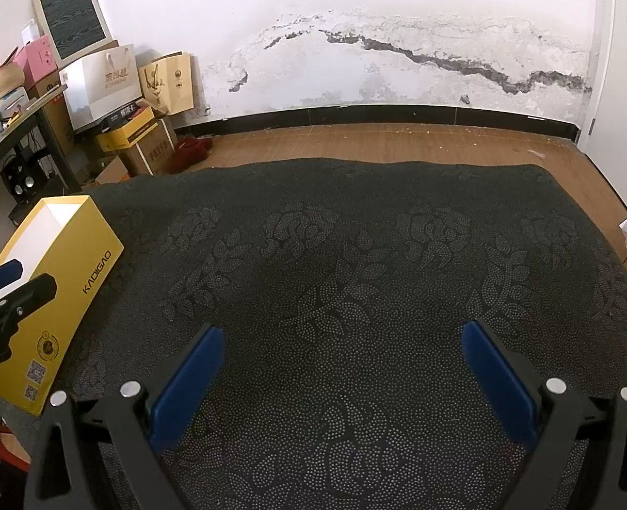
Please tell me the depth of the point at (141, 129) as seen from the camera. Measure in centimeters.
119.8 cm.
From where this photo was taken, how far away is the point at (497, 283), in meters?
0.262 m.
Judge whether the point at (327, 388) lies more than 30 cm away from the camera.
No.
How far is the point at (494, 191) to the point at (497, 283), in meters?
0.161 m.
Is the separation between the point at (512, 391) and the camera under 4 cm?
No.
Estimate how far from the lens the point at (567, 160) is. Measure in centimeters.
105.0 cm.
